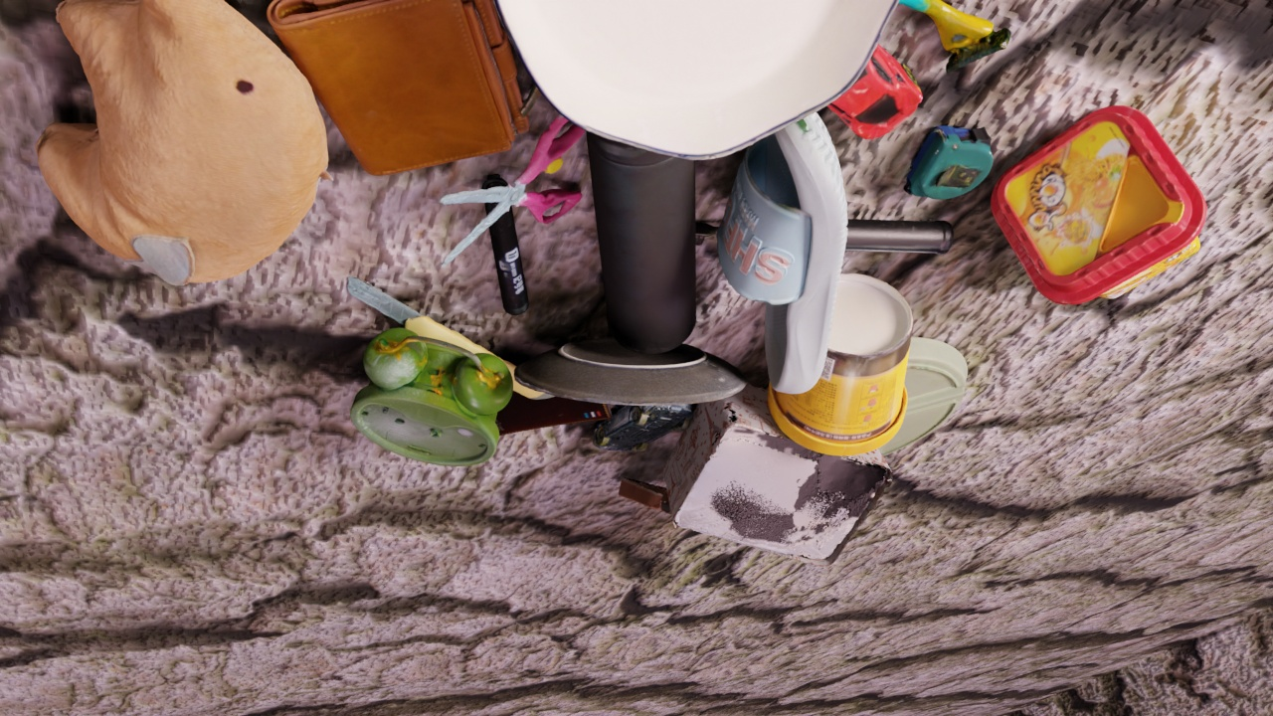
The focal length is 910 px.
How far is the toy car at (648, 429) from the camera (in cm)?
86.1
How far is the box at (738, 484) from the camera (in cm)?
89.6
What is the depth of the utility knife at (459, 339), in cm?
71.5
